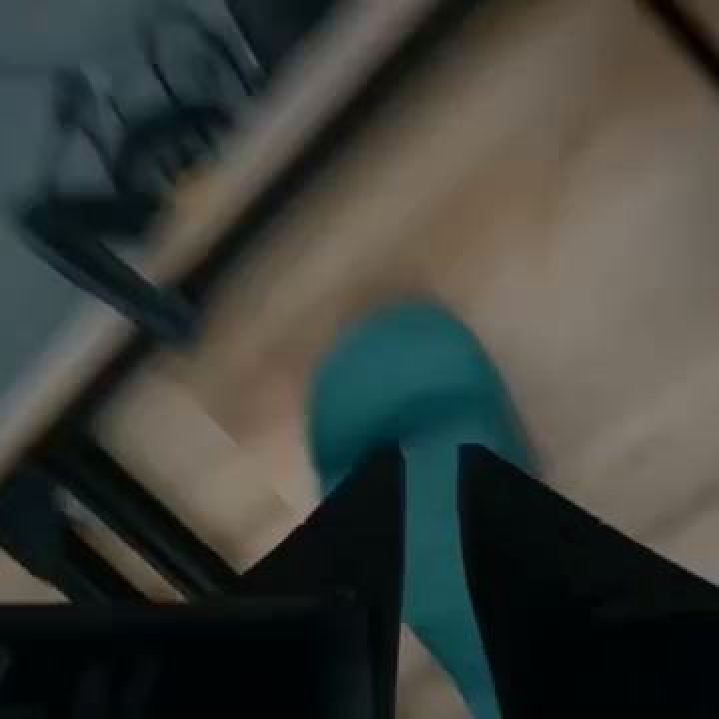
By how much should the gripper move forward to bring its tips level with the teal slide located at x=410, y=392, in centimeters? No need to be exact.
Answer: About 18 centimeters.
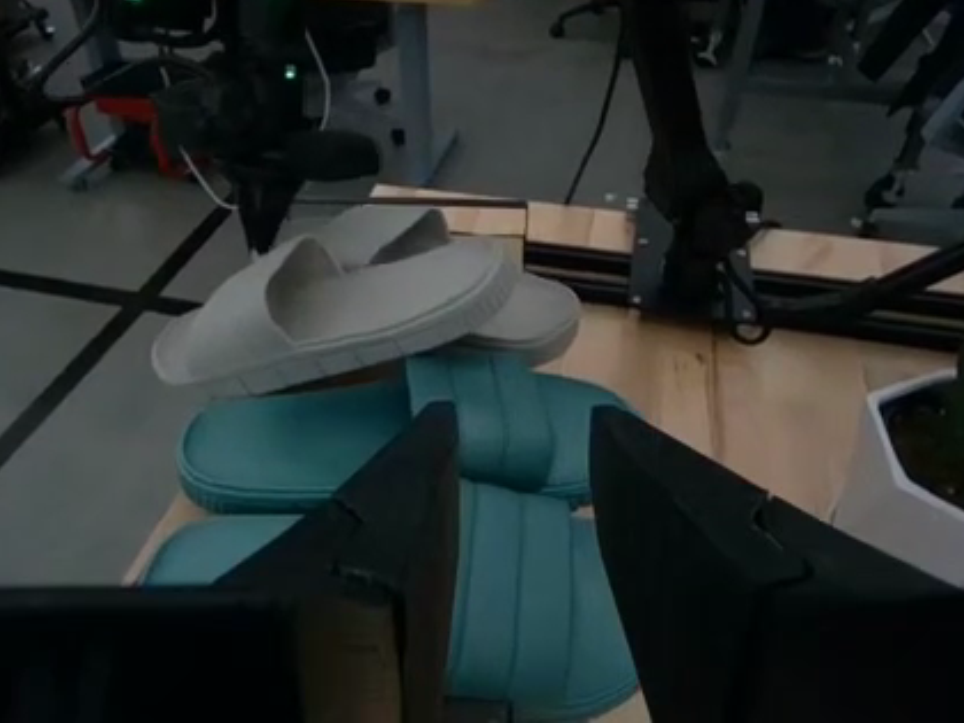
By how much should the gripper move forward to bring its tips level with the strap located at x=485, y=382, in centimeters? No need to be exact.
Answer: About 29 centimeters.
